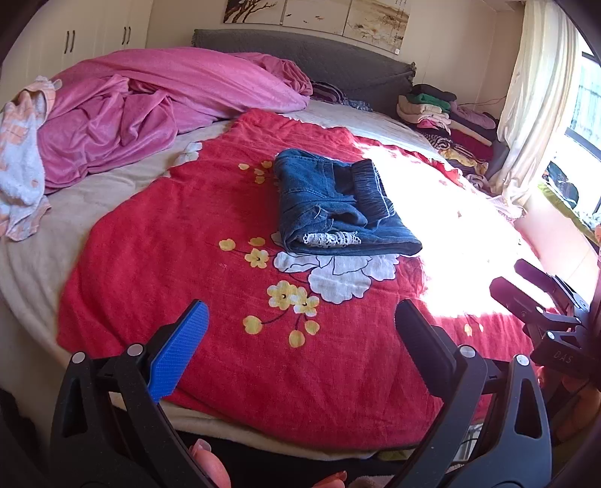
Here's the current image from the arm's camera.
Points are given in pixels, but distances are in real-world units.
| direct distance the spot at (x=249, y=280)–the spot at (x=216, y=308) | 41 millimetres |
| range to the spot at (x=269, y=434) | 134 millimetres |
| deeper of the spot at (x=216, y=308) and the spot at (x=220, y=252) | the spot at (x=220, y=252) |
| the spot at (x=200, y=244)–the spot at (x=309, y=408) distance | 185 millimetres |
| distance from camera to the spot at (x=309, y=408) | 146 millimetres |
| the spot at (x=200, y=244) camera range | 225 millimetres |
